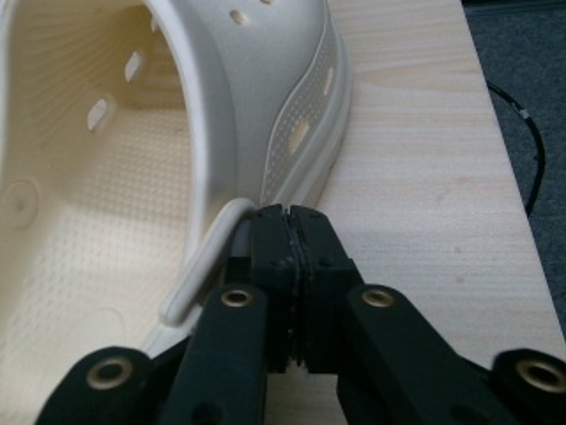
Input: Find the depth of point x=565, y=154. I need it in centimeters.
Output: 91.6
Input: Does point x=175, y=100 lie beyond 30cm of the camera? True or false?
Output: False
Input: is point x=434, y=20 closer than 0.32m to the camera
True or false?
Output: True
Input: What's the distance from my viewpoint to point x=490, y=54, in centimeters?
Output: 109.9
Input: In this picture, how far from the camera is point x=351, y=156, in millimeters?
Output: 177
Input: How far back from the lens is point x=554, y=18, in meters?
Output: 1.131
